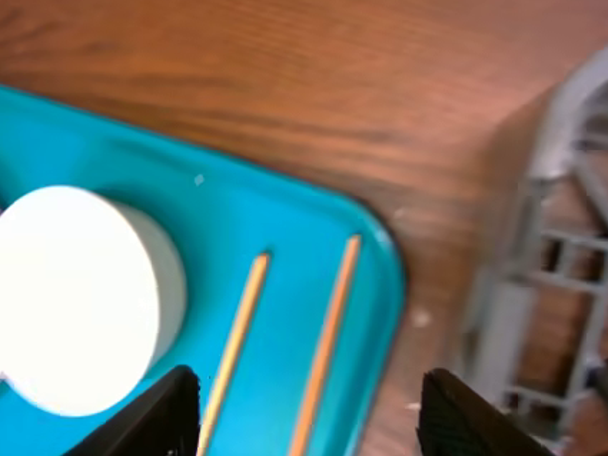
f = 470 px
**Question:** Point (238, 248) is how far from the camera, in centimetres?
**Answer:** Its depth is about 26.1 cm.

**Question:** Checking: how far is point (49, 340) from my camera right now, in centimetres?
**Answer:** About 26.2 cm.

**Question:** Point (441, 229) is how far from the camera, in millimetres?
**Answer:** Approximately 228 mm.

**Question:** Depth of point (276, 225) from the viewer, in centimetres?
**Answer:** Approximately 25.3 cm.

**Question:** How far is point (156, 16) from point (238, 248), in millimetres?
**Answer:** Roughly 145 mm in a straight line.

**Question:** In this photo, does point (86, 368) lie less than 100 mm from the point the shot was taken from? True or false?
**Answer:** False

